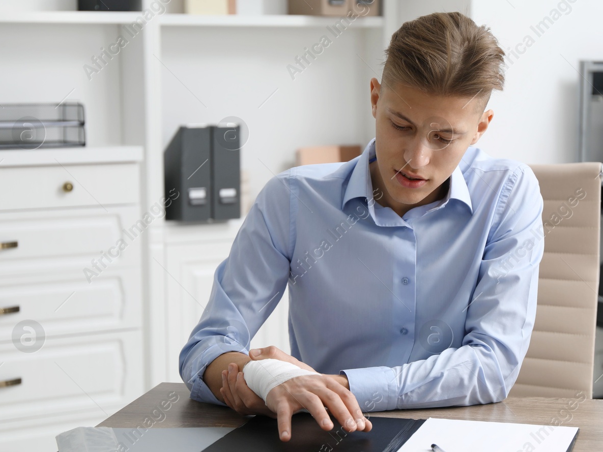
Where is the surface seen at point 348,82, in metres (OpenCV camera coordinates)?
(0.20, -0.61, 3.36)

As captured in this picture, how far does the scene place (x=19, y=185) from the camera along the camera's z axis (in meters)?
2.52

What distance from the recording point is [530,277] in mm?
1309

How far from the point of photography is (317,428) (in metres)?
1.02

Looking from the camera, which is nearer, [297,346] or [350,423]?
[350,423]

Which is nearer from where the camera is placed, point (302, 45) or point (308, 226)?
point (308, 226)

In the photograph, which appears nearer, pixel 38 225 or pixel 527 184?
pixel 527 184

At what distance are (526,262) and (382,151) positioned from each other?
1.03 ft

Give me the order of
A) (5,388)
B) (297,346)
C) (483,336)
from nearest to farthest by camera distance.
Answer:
(483,336) → (297,346) → (5,388)

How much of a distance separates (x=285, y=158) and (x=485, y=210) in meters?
1.92

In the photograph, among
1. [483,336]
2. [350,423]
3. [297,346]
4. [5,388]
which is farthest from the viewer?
[5,388]

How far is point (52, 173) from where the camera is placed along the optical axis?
8.41 feet

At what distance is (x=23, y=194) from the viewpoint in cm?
253

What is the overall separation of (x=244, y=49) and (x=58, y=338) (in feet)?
4.38

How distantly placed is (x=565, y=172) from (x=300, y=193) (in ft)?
1.98

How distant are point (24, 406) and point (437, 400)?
6.02 ft

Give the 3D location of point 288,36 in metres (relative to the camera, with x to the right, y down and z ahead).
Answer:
(-0.05, -0.77, 3.21)

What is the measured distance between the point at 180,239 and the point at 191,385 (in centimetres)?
169

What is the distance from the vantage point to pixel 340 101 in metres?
3.35

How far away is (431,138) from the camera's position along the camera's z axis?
4.09 feet

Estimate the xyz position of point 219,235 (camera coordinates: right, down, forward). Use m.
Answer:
(-0.30, 0.03, 2.92)

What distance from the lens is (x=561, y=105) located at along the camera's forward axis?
299 cm

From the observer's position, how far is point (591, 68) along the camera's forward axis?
9.53ft
